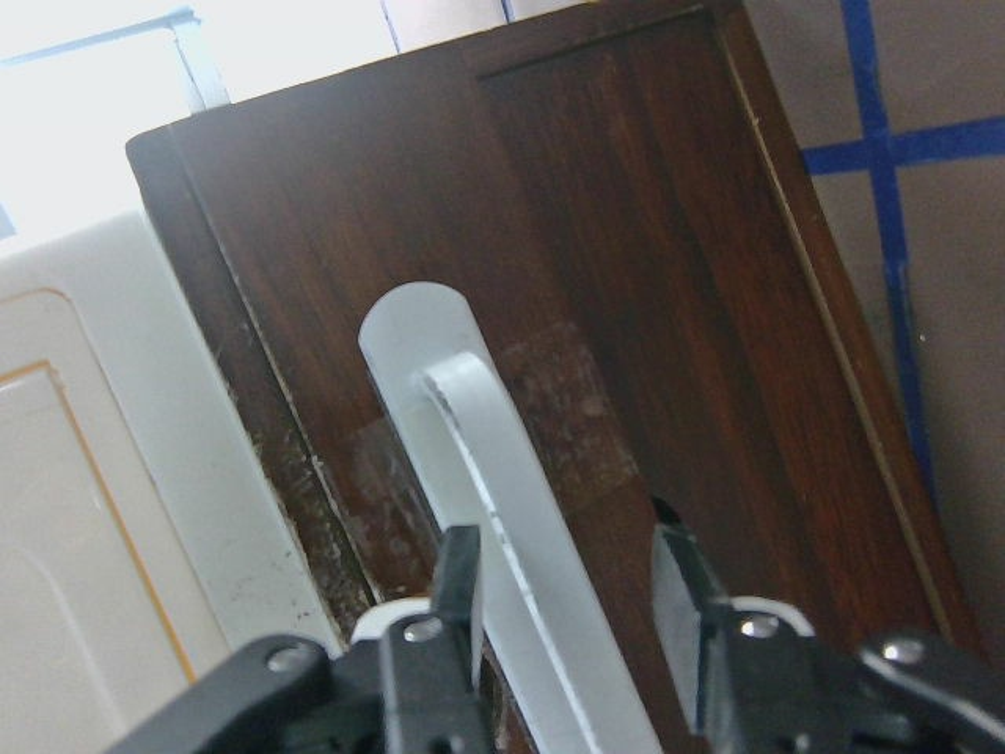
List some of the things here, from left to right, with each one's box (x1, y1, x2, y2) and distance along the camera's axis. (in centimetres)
white plastic panel: [0, 291, 226, 751], 20.1 cm
white plastic panel: [0, 214, 341, 653], 20.5 cm
brown wooden cabinet door: [129, 0, 975, 751], 24.1 cm
white handle: [360, 283, 661, 754], 18.2 cm

